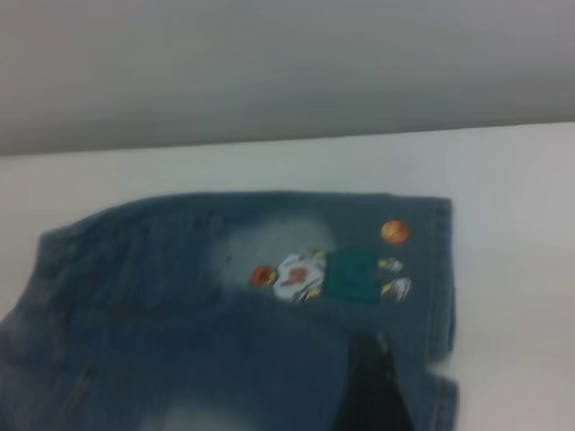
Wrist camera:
depth of the spot at pixel (x=27, y=266)
In inches, please. ~28.7 inches
depth of the pants located at (x=181, y=297)
In inches, please. ~23.6 inches
depth of the spot at pixel (x=510, y=98)
In inches, please. ~27.1 inches
depth of the spot at pixel (x=283, y=127)
In inches, please. ~32.1 inches
depth of the spot at pixel (x=89, y=26)
In inches, please. ~30.0 inches
depth of the spot at pixel (x=572, y=403)
In inches, please. ~16.7 inches
depth from camera for the spot at pixel (x=124, y=187)
In inches, please. ~30.6 inches
